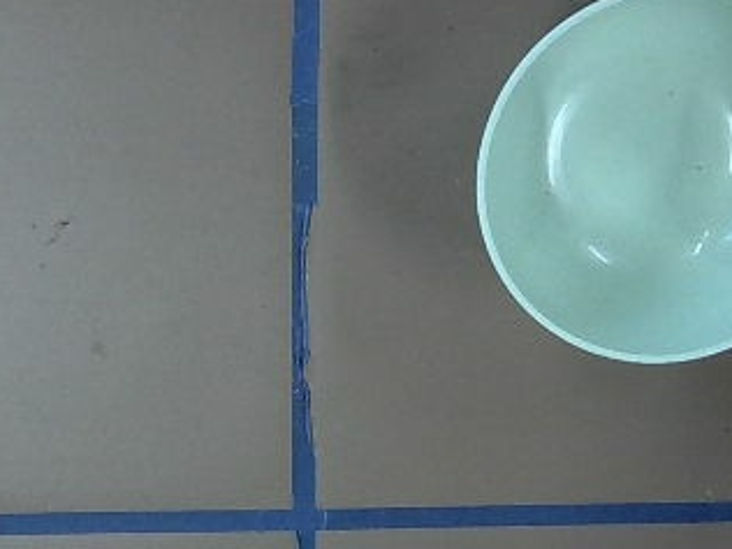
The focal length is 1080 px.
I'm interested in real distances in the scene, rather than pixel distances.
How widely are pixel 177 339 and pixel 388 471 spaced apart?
10.5 centimetres

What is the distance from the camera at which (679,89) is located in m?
0.410

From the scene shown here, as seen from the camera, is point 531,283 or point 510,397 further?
point 510,397

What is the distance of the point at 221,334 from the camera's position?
44.3 cm

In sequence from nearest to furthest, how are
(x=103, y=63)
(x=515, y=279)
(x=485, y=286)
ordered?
1. (x=515, y=279)
2. (x=103, y=63)
3. (x=485, y=286)

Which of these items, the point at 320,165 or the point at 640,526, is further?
the point at 640,526

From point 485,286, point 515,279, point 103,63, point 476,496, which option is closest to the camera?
point 515,279

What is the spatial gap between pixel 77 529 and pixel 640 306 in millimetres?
252

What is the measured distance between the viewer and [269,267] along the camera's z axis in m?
0.434

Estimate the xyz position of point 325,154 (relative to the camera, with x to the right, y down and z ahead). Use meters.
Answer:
(-0.016, -0.047, 0.421)

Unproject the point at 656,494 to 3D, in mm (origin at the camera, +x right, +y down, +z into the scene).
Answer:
(126, 96, 468)

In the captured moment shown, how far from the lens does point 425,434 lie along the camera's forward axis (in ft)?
1.501

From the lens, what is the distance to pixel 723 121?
1.351 ft

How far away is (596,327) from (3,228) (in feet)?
0.758

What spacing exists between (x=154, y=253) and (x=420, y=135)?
11.5 cm

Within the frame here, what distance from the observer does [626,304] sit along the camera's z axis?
0.409 meters

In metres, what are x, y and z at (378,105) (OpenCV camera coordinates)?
(0.005, -0.066, 0.415)

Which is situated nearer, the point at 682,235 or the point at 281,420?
the point at 682,235

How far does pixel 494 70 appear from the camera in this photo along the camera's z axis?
41.2cm

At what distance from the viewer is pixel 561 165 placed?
419 millimetres

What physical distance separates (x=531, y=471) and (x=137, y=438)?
0.166 meters

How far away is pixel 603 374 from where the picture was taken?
0.451 meters
